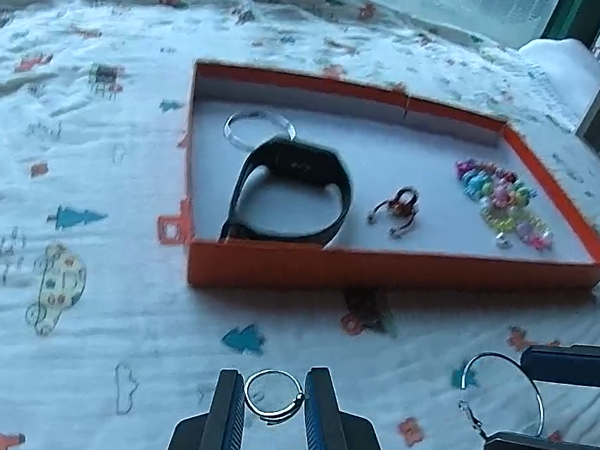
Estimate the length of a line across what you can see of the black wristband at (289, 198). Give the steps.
True size ~ 6.8 cm
Edge pixels: (237, 183), (346, 215)
Size in pixels = sqrt((346 - 237)**2 + (215 - 183)**2) = 114 px
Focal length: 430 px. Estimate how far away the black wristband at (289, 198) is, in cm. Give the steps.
Depth = focal length * true size / size in pixels = 430 * 6.8 / 114 = 25.6 cm
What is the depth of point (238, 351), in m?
0.183
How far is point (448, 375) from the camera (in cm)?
19.7
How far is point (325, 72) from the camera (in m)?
0.396
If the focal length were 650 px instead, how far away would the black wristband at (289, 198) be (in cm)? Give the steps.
Depth = focal length * true size / size in pixels = 650 * 6.8 / 114 = 38.8 cm
